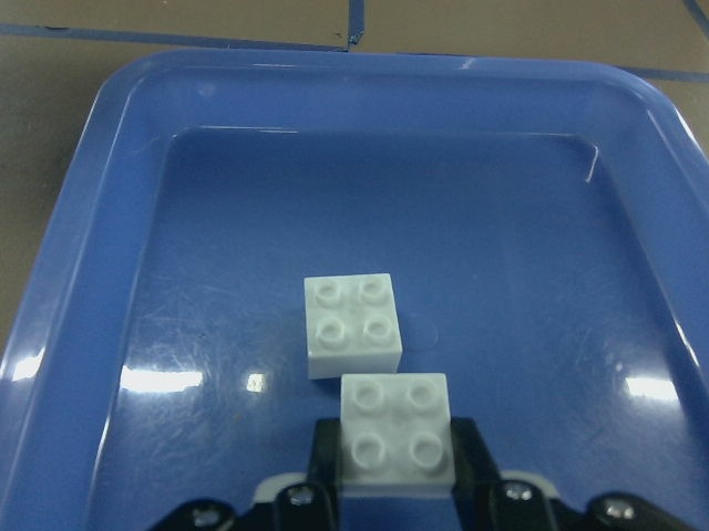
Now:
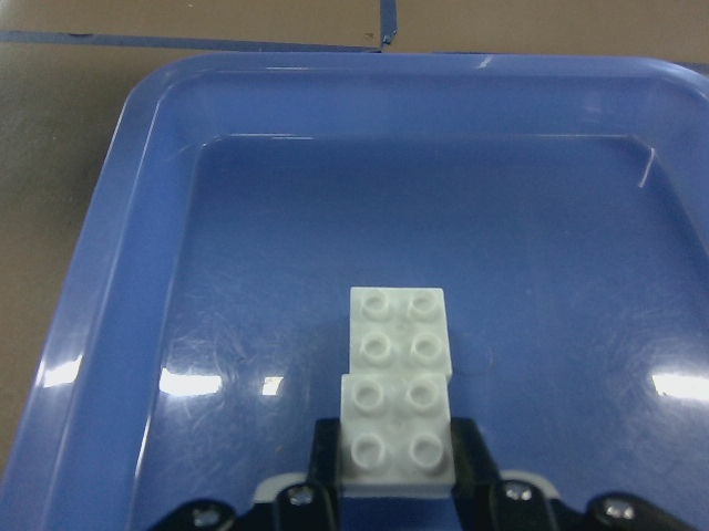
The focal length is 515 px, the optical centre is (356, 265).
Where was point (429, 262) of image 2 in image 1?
[384, 249]
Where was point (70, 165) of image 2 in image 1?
[44, 153]
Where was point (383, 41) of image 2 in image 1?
[350, 41]
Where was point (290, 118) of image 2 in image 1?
[257, 112]
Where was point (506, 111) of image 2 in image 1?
[462, 109]
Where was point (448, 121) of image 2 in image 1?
[407, 117]
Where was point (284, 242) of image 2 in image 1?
[248, 229]
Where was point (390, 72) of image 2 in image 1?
[352, 70]
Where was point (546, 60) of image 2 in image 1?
[499, 62]
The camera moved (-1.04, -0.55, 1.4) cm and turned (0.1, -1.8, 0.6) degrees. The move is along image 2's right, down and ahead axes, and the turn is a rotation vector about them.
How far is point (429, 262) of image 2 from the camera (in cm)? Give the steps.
Same point in image 1: (384, 249)
Lens distortion: small
Without the rotation = (384, 249) rotated by (-0.1, 1.8, -0.6) degrees = (400, 249)
Shift in x = 400 - 429 = -29 px
Pixels from centre = 400 - 356 = 44 px
Depth = (focal length × move right - pixels from centre × move ahead) / shift = (515 × (-1.04) - 44 × 1.4) / (-29) = (-535.6 - 61.6) / (-29) = -597.2 / (-29) = 20.6 cm
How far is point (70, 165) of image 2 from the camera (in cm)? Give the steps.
Same point in image 1: (44, 153)
Lens distortion: small
Without the rotation = (44, 153) rotated by (-0.1, 1.8, -0.6) degrees = (65, 159)
Shift in y = 159 - 165 = -6 px, too small to triangulate
Depth by eye ≈ 23.3 cm
